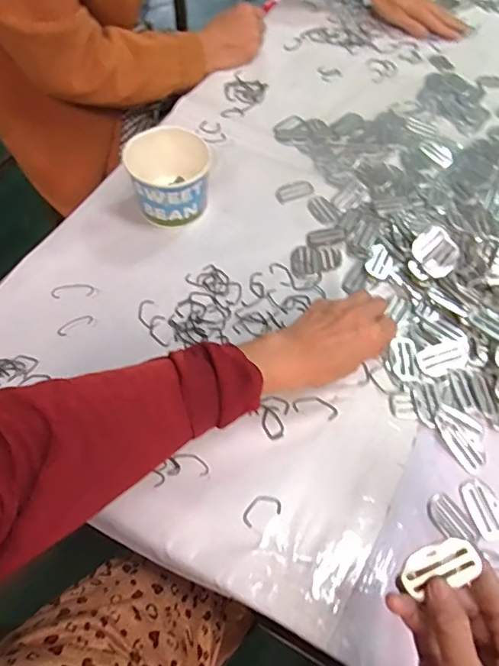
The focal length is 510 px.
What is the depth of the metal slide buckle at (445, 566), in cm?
30.2
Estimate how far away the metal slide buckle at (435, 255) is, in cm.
54.6
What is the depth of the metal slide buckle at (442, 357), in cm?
50.7
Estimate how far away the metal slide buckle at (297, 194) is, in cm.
62.7
